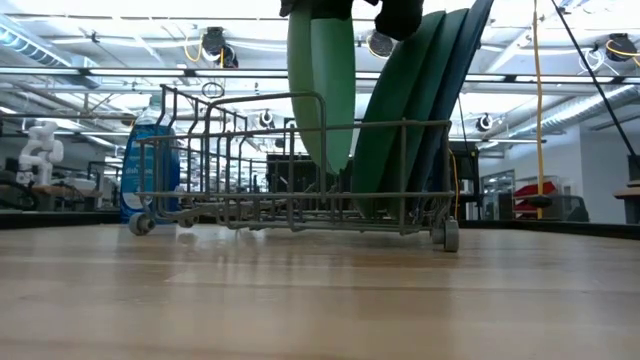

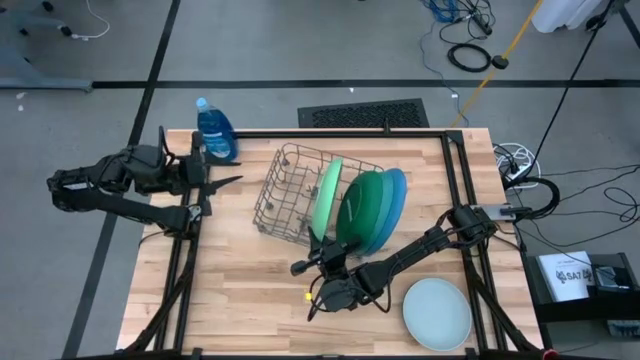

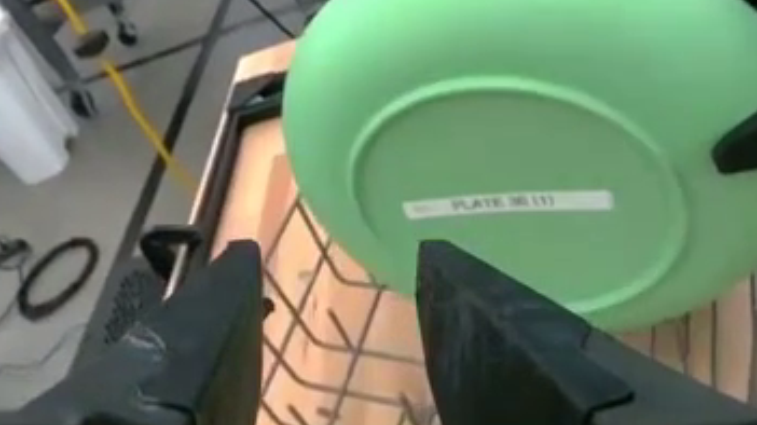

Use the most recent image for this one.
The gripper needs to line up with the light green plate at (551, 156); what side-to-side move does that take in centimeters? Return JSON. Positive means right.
{"right_cm": 10.4}

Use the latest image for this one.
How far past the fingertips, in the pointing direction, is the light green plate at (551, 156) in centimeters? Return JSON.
{"result_cm": 18.6}

